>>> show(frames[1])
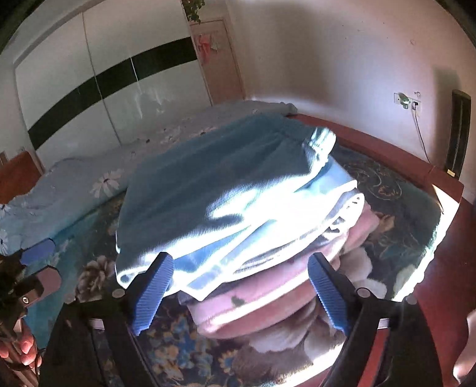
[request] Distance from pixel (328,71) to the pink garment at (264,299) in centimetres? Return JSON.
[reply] {"result_cm": 213.8}
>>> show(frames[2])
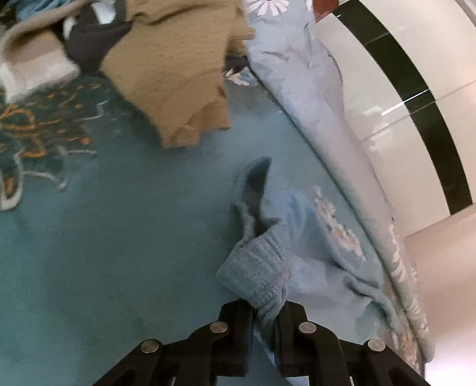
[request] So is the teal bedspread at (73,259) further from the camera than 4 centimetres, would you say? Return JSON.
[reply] {"result": true}
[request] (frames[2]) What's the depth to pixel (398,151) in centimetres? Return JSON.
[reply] {"result_cm": 150.1}
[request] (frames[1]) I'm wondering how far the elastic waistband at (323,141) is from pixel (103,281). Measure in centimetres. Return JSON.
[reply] {"result_cm": 46.9}
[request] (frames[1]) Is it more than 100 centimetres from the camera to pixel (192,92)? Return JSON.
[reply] {"result": true}
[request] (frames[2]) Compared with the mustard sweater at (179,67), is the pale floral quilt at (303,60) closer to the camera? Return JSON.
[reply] {"result": false}
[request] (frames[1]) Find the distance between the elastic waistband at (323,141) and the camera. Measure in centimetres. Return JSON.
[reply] {"result_cm": 15.7}
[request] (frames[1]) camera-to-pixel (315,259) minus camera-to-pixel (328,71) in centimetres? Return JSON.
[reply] {"result_cm": -141.4}
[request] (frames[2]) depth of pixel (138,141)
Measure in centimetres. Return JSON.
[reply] {"result_cm": 18.2}
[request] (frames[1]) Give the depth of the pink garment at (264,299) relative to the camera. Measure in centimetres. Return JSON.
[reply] {"result_cm": 18.2}
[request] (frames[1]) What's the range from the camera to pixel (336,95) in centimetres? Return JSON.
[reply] {"result_cm": 160.5}
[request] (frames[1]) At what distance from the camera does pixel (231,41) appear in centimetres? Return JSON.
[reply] {"result_cm": 277.9}
